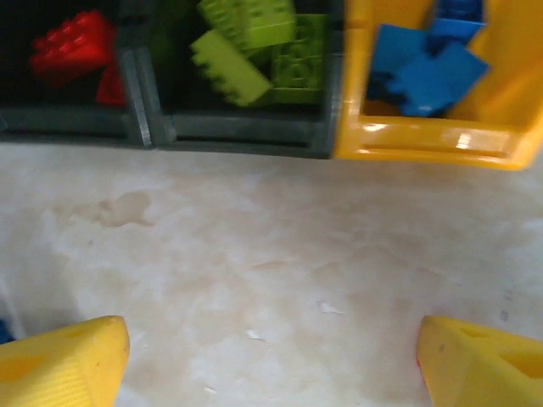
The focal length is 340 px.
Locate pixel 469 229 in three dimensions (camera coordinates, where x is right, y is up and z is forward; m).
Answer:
(0.137, -0.015, 0.229)

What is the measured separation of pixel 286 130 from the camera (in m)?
0.210

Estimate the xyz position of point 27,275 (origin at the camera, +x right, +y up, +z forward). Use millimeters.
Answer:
(-176, -49, 238)

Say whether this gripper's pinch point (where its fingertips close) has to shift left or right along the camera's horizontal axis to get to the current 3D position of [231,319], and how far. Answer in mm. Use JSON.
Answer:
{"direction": "left", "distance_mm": 28}

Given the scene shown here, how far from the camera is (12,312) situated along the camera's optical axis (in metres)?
0.233

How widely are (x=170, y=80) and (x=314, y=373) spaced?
213 millimetres

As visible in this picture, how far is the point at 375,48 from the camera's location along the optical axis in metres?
0.223

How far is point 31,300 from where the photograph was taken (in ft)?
0.768

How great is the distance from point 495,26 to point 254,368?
0.940 feet

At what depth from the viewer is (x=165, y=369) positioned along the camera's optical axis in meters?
0.219

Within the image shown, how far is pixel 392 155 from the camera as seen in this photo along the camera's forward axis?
21.1 cm

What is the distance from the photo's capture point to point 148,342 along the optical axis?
8.78 inches

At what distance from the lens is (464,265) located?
0.223 metres

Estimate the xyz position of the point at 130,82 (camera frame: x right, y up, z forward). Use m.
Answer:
(-0.084, 0.074, 0.196)

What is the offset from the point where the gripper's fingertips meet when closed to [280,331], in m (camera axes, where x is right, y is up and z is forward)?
(0.005, -0.047, 0.127)

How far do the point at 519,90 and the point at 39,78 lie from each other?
339 millimetres

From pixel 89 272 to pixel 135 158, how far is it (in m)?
0.089

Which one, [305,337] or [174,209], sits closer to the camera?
[305,337]

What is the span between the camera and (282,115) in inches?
8.18

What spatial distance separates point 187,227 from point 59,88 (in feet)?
0.519

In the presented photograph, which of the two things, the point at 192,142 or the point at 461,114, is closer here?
the point at 192,142

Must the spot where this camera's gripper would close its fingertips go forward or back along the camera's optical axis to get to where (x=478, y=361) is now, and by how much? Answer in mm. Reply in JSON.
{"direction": "back", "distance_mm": 25}

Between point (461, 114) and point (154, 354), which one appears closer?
point (154, 354)

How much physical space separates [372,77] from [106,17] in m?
0.230

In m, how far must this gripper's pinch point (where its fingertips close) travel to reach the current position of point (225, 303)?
0.140
